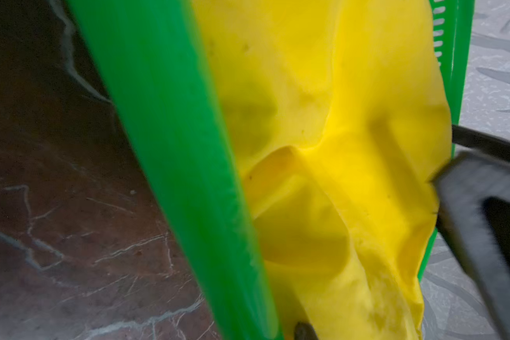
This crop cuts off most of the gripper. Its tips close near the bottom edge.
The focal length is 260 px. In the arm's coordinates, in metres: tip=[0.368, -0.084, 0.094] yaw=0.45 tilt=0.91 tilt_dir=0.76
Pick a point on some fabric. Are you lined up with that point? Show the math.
Fabric: at (337, 168)
Going straight down, the gripper lands at: (158, 264)
Gap right in the picture ≈ 0.079 m
Gap up in the picture ≈ 0.047 m
Picture right, in the arm's axes = (cos(yaw), sin(yaw)) = (cos(0.45), sin(0.45)) = (0.900, 0.435)
Picture up, in the arm's axes = (-sin(yaw), cos(yaw)) = (-0.435, 0.900)
Move = gap right · picture right + gap up · picture up = 0.079 · (0.900, 0.435) + 0.047 · (-0.435, 0.900) = (0.051, 0.077) m
New position = tip + move = (0.368, -0.084) + (0.051, 0.077) = (0.419, -0.007) m
Distance to move = √(0.051² + 0.077²) = 0.092 m
Lined up (within 0.02 m)? 0.092 ≥ 0.02, so no
